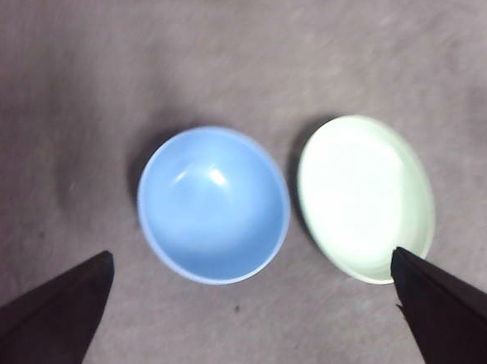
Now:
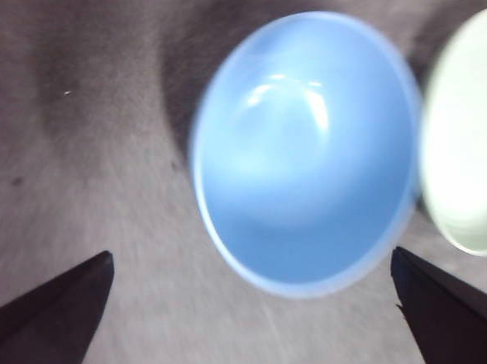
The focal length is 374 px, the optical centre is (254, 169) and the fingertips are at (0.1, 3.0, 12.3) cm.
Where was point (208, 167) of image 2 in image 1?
[154, 221]
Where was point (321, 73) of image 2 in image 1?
[219, 163]
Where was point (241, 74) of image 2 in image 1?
[169, 164]
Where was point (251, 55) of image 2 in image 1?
[172, 152]
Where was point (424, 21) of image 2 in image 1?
[295, 134]
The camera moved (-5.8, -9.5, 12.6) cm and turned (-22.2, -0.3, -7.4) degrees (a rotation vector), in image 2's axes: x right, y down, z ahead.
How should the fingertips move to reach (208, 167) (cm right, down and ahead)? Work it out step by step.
In image 1: (154, 221)
Lens distortion: small
Corrected for the turn = (154, 221) rotated by (22.2, 0.3, 7.4) degrees = (157, 60)
Parallax in y = 60 - 167 = -107 px
Pixels from centre = 60 - 169 = -109 px
Depth = (focal length * move down - pixels from centre * move ahead) / parallax = (374 * (-9.5) - (-109) * 12.6) / (-107) = (-3553 - (-1373.4)) / (-107) = -2179.6 / (-107) = 20.4 cm
Right of the camera = (x - centre x) * depth / focal length = (208 - 254) * 20.4 / 374 = -2.5 cm
Down from the camera = (y - centre y) * depth / focal length = (167 - 169) * 20.4 / 374 = -0.1 cm
From the fingertips = (right, down, depth) - fingertips = (-2.5, -0.1, 20.4) - (0.1, 3.0, 12.3) = (-2.6, -3.1, 8.1) cm
Would the fingertips close on that exact spot? no
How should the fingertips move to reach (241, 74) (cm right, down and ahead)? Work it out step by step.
In image 1: (169, 164)
Lens distortion: small
Corrected for the turn = (169, 164) rotated by (22.2, 0.3, 7.4) degrees = (175, -1)
Parallax in y = -1 - 74 = -75 px
Pixels from centre = -1 - 169 = -170 px
Depth = (focal length * move down - pixels from centre * move ahead) / parallax = (374 * (-9.5) - (-170) * 12.6) / (-75) = (-3553 - (-2142)) / (-75) = -1411 / (-75) = 18.8 cm
Right of the camera = (x - centre x) * depth / focal length = (241 - 254) * 18.8 / 374 = -0.7 cm
Down from the camera = (y - centre y) * depth / focal length = (74 - 169) * 18.8 / 374 = -4.8 cm
From the fingertips = (right, down, depth) - fingertips = (-0.7, -4.8, 18.8) - (0.1, 3.0, 12.3) = (-0.8, -7.8, 6.5) cm
Would the fingertips close on that exact spot? no
